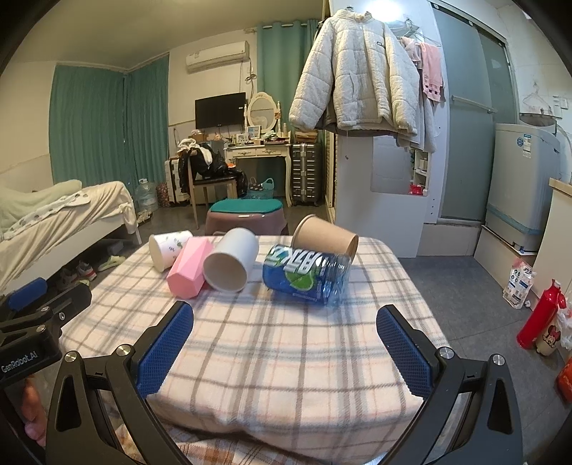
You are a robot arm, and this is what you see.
(1) Let me know the depth of the printed cup at pixel 168,247.
Solution: 358 mm
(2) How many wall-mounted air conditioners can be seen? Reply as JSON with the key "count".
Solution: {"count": 1}
(3) I'm trying to figure out how much farther back the point at 120,183 is than the point at 371,262. Any idea?
Solution: 966 mm
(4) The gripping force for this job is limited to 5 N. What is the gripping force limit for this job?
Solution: 5 N
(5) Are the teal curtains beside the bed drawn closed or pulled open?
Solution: They are drawn closed.
(6) Estimate how far from the lens the point at 300,407 is.
Solution: 158 mm
(7) Say how much deeper the point at 250,140 sits than the point at 307,221.
Solution: 2000 mm
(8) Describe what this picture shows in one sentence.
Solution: A robot gripper faces a cloth-covered table with several cups lying on it, in a lived-in room with a bed, curtains and hanging clothes.
